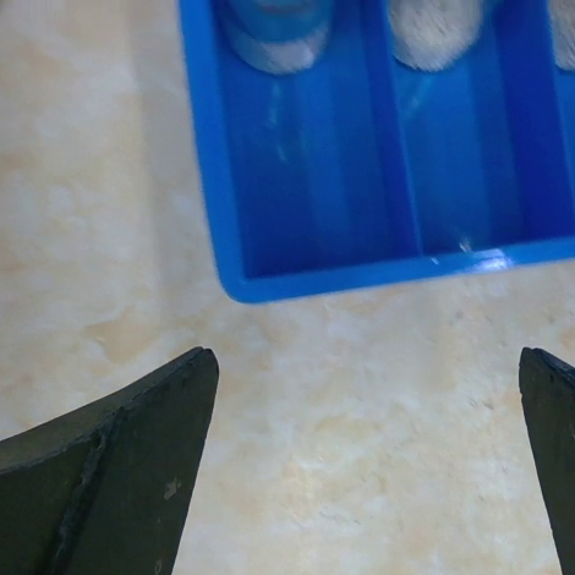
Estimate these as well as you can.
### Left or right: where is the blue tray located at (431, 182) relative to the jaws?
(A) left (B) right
B

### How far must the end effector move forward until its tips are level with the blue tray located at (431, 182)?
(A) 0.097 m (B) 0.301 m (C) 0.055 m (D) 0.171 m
D

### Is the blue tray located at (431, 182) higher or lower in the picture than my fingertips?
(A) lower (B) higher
B

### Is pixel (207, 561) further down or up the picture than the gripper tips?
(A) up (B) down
B

